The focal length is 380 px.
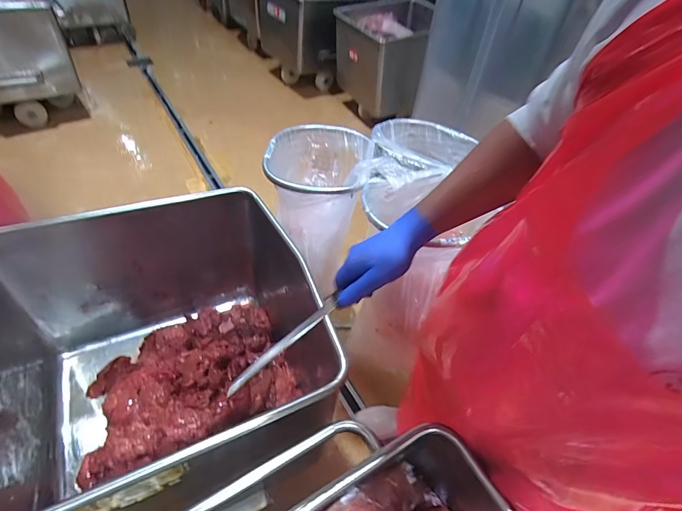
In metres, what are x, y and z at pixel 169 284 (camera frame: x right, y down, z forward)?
(-0.553, 0.094, 1.209)

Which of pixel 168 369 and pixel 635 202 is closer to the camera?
pixel 635 202

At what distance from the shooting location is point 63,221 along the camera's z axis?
35.05 inches

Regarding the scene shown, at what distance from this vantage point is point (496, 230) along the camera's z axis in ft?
1.207

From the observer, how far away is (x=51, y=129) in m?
2.247

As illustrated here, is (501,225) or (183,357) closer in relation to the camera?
(501,225)

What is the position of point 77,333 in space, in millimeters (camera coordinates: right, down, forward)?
(-790, 235, 1129)

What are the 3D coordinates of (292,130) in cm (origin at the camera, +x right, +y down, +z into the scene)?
(-14.7, -38.1, 113.7)

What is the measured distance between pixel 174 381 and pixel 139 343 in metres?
0.286

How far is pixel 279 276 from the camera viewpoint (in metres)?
1.409

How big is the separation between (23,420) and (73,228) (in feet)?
1.552

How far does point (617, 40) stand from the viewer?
0.233 meters

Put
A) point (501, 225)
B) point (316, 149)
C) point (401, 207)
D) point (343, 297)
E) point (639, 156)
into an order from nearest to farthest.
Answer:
point (639, 156), point (501, 225), point (343, 297), point (401, 207), point (316, 149)

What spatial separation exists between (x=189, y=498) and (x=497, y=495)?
633 mm

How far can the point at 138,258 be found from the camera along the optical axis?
1092 millimetres

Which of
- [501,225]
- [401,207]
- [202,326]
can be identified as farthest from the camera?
[202,326]

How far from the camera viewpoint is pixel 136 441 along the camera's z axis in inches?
37.35

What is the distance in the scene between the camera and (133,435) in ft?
3.201

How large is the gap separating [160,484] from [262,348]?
0.563 metres

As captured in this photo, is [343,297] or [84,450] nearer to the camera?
[343,297]

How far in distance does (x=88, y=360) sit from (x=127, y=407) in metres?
0.267

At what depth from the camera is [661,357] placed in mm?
216

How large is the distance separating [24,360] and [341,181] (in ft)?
3.428
